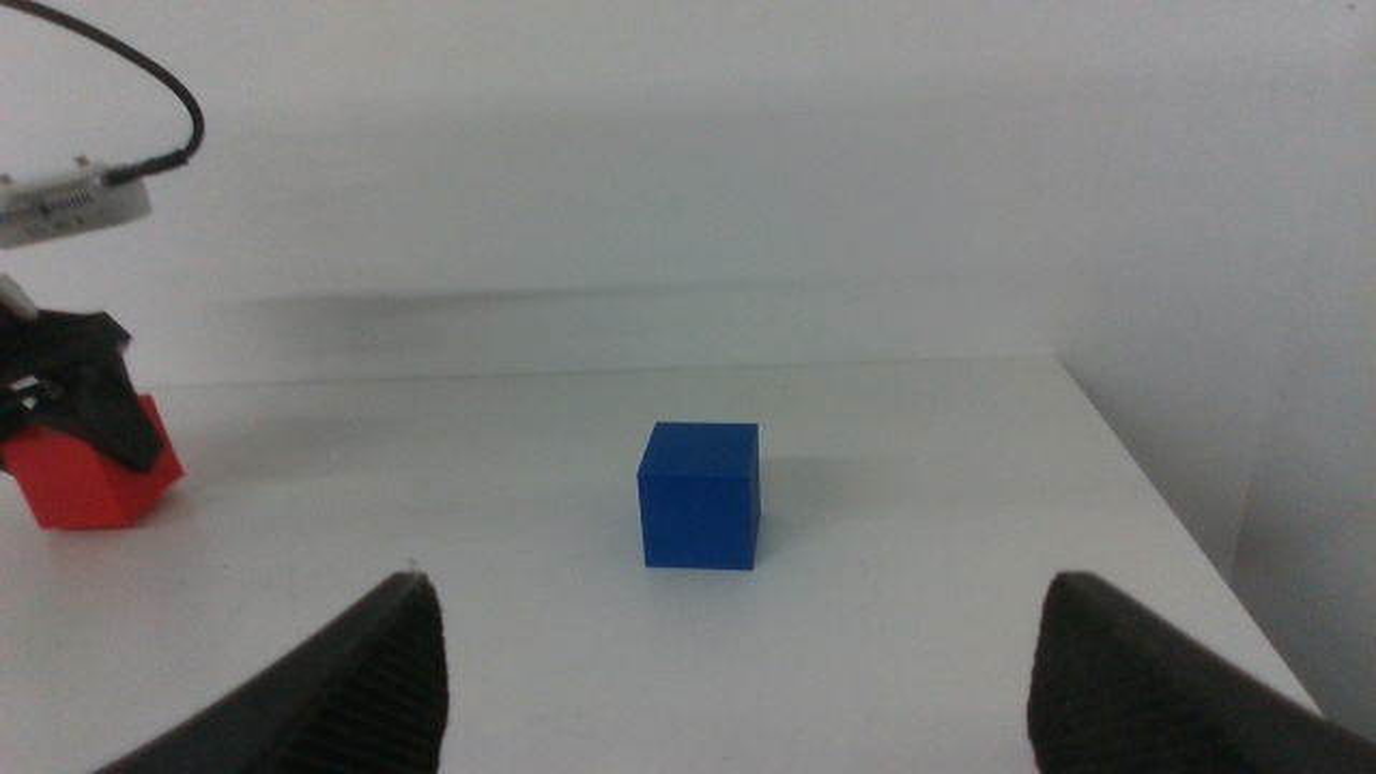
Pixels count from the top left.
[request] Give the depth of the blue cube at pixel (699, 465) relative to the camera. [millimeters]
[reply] 425
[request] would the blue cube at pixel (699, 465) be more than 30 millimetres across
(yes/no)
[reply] yes
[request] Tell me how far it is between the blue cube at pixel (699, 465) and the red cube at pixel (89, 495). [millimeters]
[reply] 309
